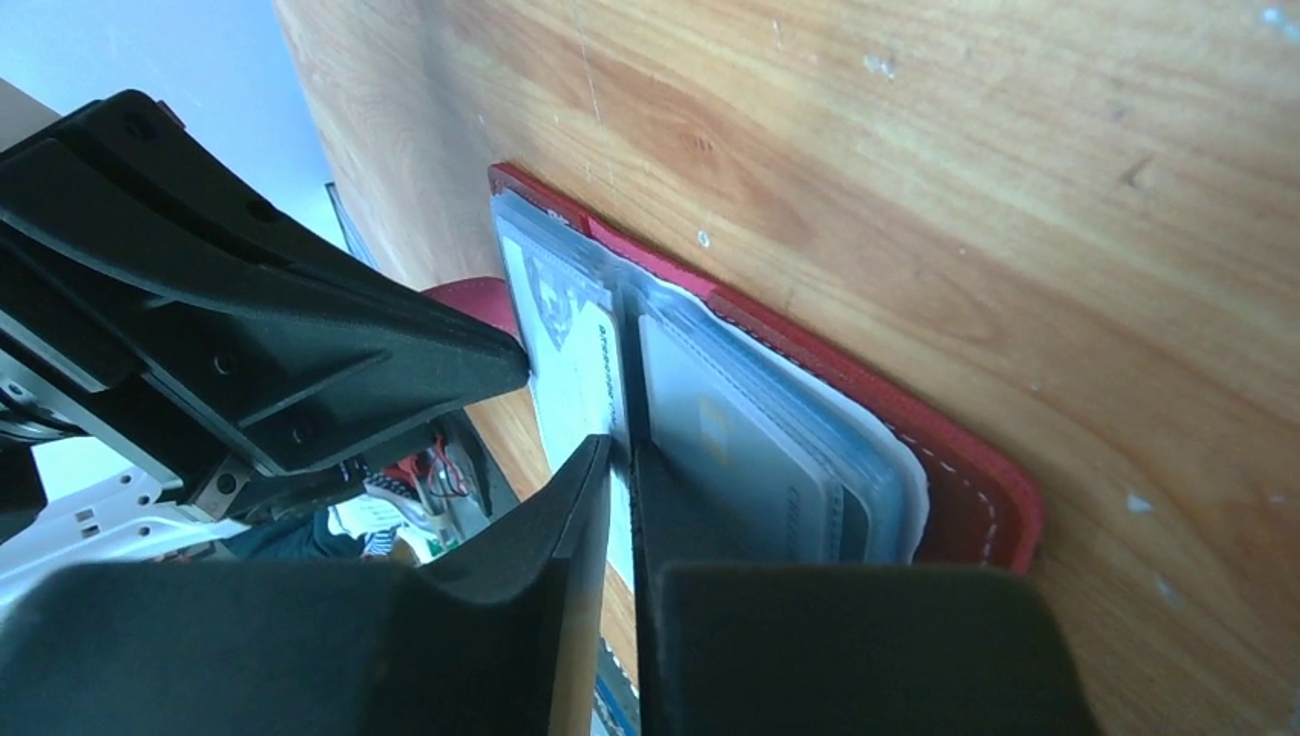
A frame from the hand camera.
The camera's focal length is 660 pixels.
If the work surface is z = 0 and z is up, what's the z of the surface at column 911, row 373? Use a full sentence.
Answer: Measured up from the work surface, the surface at column 911, row 373 is at 0 millimeters.
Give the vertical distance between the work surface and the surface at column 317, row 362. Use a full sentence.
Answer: Measured up from the work surface, the surface at column 317, row 362 is at 64 millimeters.
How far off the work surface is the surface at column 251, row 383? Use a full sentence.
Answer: Relative to the work surface, the height of the surface at column 251, row 383 is 82 millimeters.
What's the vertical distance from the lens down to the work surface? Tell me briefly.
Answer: The lens's height over the work surface is 59 millimeters.
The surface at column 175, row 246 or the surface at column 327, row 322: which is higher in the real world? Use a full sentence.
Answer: The one that's higher is the surface at column 175, row 246.
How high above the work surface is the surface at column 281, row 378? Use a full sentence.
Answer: Relative to the work surface, the height of the surface at column 281, row 378 is 74 millimeters.
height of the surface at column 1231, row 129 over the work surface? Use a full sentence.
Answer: Measured up from the work surface, the surface at column 1231, row 129 is at 0 millimeters.
